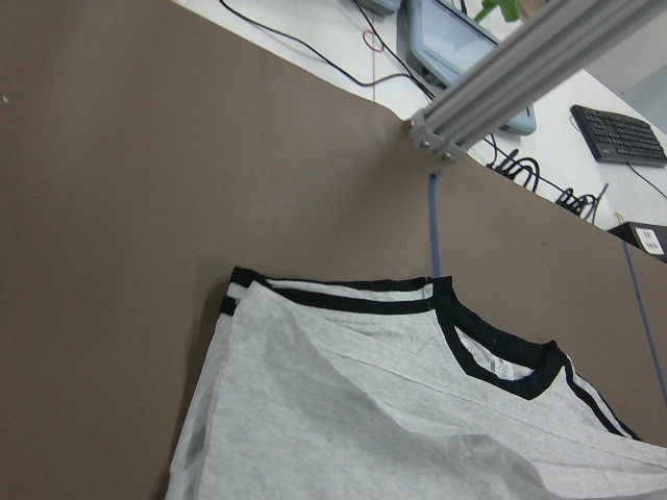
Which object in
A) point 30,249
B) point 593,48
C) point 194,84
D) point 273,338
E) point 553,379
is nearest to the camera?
point 30,249

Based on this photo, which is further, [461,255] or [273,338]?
[461,255]

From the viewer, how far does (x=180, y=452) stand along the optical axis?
0.889ft

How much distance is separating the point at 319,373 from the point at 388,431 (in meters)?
0.07

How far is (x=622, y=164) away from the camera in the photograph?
1.17 m

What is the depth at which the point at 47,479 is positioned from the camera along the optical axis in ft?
0.76

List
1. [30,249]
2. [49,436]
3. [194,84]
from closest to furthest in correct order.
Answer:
[49,436] < [30,249] < [194,84]

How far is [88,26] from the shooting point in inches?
12.94

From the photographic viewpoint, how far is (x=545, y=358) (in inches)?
20.54

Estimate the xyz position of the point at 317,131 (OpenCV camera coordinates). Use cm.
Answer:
(-1.5, -10.7, 42.8)

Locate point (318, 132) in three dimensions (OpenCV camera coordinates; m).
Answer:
(-0.014, -0.106, 0.427)

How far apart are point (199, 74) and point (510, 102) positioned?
1.026 ft

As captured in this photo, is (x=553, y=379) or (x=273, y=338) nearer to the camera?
(x=273, y=338)

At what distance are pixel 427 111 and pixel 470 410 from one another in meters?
0.32

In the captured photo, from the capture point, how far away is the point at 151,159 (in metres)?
0.32

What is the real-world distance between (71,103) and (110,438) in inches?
8.00

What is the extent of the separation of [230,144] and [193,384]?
17.9 cm

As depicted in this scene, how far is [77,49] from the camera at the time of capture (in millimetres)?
319

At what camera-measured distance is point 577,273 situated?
2.078ft

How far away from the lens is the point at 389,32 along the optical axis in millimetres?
755

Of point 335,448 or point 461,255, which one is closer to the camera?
point 335,448

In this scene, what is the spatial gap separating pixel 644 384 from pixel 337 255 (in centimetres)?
51.2

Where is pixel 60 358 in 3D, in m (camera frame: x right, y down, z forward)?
(-0.144, 0.056, 0.254)
